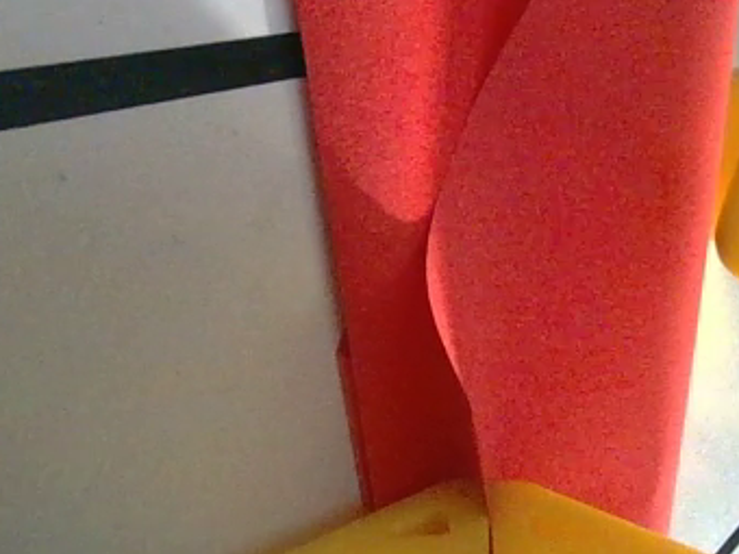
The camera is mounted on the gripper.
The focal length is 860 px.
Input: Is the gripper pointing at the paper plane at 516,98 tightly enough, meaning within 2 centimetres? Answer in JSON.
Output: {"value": false}
